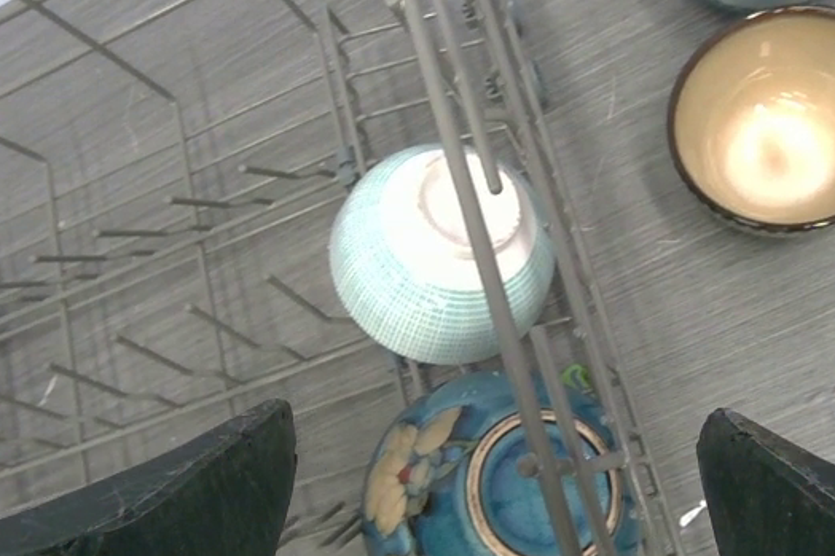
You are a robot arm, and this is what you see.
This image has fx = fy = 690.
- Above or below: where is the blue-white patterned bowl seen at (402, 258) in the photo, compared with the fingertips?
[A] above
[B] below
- [A] above
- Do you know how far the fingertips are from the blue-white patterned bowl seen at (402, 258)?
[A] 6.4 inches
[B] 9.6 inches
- [A] 6.4 inches
